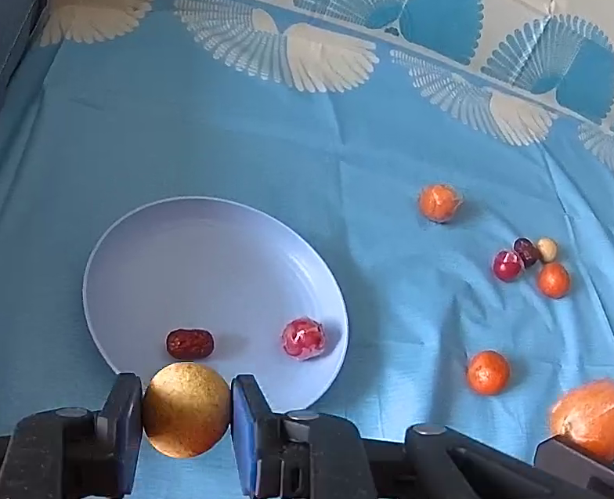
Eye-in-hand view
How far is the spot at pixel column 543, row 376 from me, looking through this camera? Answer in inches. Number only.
19.7
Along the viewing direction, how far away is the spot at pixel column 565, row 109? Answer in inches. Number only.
33.7
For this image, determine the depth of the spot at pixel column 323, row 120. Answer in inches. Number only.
24.4
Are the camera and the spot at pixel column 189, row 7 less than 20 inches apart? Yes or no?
no
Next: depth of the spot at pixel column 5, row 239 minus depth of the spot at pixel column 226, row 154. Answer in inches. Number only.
-6.3
